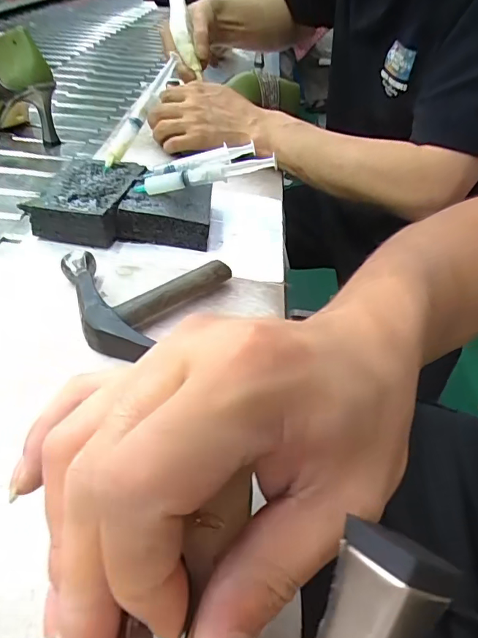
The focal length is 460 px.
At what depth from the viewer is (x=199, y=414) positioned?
4.36 inches

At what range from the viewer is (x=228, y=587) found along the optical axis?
0.122 meters

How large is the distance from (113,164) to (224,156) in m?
0.125

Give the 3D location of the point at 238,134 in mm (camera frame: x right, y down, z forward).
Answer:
(0, -243, 605)

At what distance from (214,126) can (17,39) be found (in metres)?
0.342

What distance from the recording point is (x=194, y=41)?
66.1cm

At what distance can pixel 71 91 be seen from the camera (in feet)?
3.442

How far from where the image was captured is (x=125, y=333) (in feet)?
1.060

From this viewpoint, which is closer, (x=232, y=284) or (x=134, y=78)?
(x=232, y=284)

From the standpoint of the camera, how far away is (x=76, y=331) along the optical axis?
34.8cm

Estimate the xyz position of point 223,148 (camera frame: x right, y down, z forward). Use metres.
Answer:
(-0.016, -0.176, 0.476)

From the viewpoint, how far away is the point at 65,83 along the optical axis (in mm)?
1093

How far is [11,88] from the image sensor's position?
0.736 m

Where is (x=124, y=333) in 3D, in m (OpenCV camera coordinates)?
(-0.081, 0.010, 0.324)

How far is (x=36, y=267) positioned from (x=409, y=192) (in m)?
0.419

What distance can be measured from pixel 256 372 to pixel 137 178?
41.3 cm

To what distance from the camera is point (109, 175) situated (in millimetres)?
494

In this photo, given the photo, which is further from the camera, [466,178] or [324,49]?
[324,49]

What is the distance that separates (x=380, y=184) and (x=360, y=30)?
249mm

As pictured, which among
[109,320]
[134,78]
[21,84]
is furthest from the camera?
[134,78]

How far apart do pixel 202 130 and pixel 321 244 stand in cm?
40.7

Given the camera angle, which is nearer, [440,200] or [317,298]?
[440,200]

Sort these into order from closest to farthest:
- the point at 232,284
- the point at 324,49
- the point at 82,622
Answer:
the point at 82,622 < the point at 232,284 < the point at 324,49
